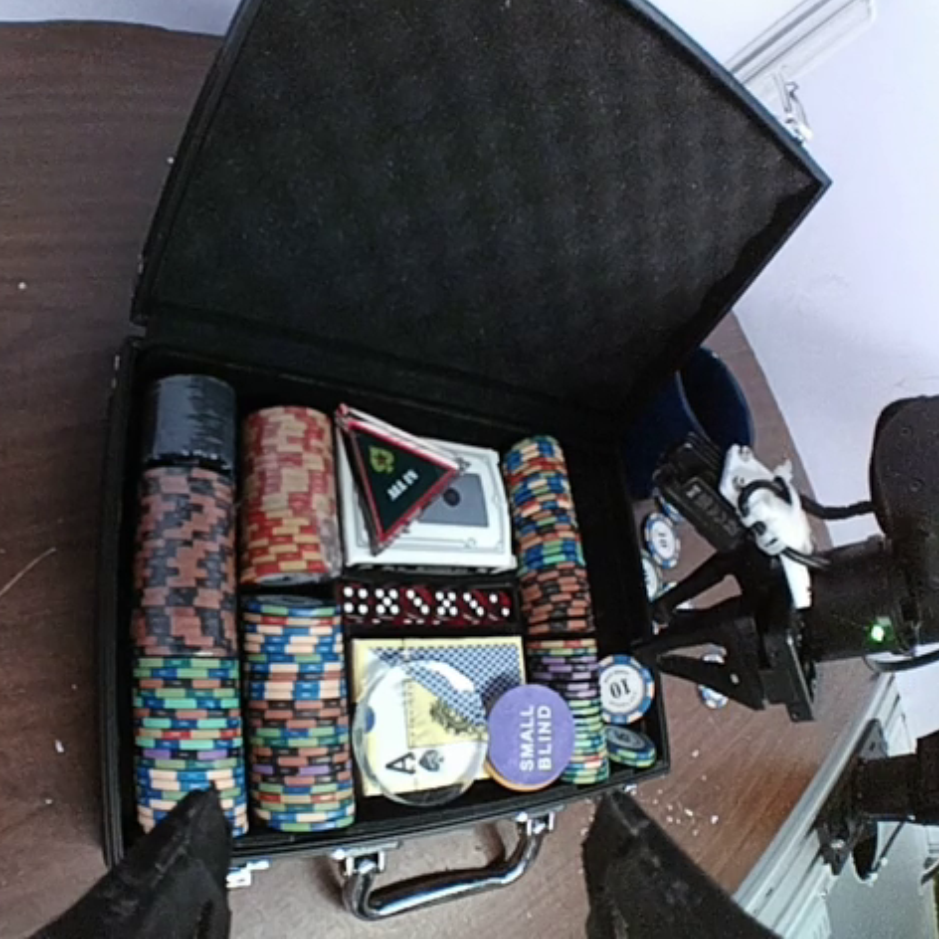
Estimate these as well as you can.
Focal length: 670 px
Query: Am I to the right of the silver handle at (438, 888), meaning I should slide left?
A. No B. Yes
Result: A
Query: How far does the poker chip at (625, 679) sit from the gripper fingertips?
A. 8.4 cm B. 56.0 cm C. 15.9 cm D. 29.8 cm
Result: D
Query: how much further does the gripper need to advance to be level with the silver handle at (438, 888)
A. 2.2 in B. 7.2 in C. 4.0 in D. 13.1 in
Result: C
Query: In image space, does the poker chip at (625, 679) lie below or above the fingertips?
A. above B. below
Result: A
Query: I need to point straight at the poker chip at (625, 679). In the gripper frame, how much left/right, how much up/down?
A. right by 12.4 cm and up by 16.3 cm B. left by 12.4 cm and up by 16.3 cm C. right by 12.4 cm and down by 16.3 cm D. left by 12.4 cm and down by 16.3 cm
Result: C
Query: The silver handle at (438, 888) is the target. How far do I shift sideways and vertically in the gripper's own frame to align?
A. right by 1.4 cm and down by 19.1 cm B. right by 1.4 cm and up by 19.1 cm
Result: A
